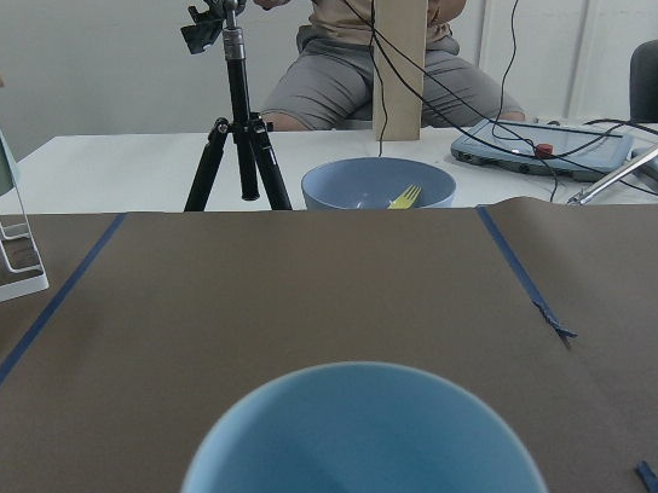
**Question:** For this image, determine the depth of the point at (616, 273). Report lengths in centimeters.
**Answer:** 49.9

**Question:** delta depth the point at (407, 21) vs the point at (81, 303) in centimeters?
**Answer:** 63.1

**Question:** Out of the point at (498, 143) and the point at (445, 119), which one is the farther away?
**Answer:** point at (445, 119)

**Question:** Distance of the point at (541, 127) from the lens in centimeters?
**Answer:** 115.1

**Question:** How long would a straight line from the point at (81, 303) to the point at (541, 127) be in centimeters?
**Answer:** 97.8

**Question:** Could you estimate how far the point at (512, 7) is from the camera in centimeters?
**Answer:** 229.9

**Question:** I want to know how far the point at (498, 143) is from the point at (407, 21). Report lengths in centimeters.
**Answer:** 29.4

